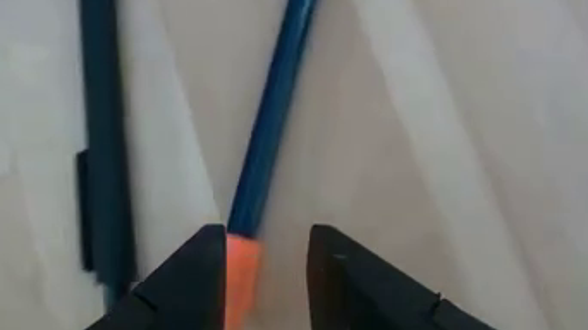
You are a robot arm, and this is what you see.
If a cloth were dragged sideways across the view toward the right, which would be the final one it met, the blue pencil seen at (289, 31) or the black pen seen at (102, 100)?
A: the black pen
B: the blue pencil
B: the blue pencil
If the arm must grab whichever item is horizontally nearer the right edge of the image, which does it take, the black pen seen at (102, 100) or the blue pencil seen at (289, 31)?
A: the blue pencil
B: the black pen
A: the blue pencil
